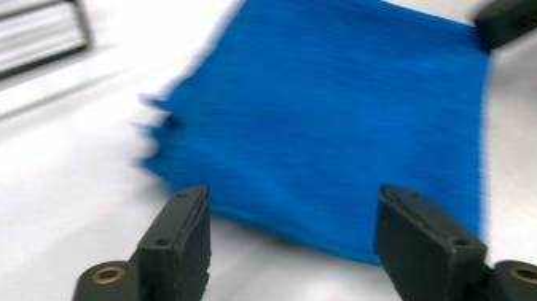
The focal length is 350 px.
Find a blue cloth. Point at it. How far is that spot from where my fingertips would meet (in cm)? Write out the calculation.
Where the fingertips would meet: pixel (286, 214), depth ≈ 11.4 cm
Blue cloth: pixel (325, 107), depth ≈ 18.0 cm
Ahead = object depth - fingertip depth = 18.0 - 11.4 = 6.6 cm
Right of the fingertips ≈ 2.6 cm
Down from the fingertips ≈ -5.1 cm
Total distance = √(ahead² + right² + down²) = √(6.6² + 2.6² + (-5.1)²) = 8.7 cm
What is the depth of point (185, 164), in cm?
14.9
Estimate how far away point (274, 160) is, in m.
0.161
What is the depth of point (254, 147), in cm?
16.3
